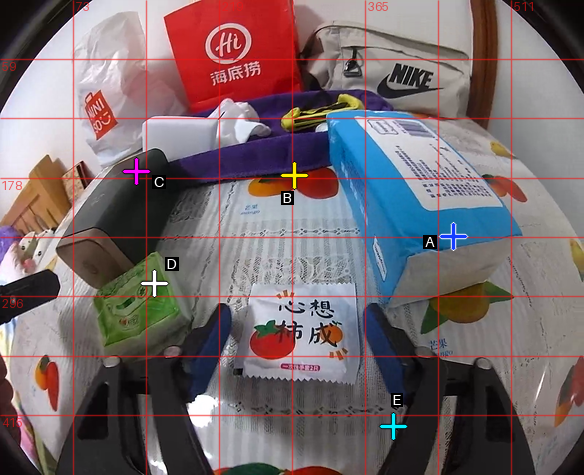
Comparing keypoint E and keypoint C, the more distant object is keypoint C.
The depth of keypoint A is 7.9 cm.
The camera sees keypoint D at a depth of 11.8 cm.
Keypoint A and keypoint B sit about 16.0 cm from each other.
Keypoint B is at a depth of 20.9 cm.
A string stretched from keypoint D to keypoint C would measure 10.4 cm.
